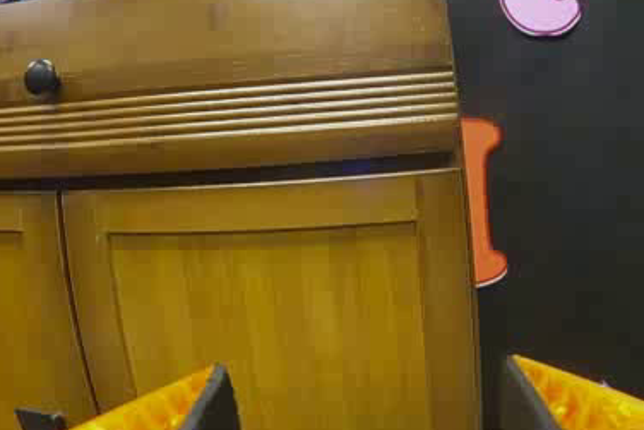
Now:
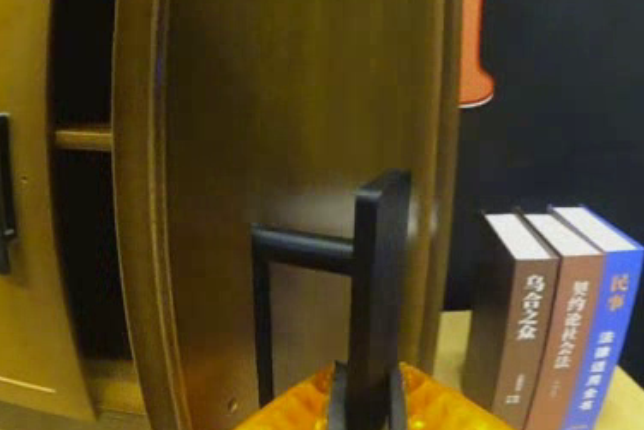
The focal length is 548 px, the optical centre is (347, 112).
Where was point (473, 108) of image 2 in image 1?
[489, 286]
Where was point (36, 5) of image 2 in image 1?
[61, 334]
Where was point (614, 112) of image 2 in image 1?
[627, 259]
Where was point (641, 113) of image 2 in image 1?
out of view
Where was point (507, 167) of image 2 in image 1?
[529, 329]
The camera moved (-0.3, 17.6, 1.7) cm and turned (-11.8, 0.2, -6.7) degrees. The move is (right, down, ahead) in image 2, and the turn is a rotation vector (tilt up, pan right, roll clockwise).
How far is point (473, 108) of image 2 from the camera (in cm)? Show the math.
Same point in image 1: (489, 286)
Lens distortion: too large to triangulate
Depth: about 91.7 cm
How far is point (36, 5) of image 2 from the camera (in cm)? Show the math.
Same point in image 1: (61, 334)
Lens distortion: too large to triangulate
Depth: about 34.9 cm
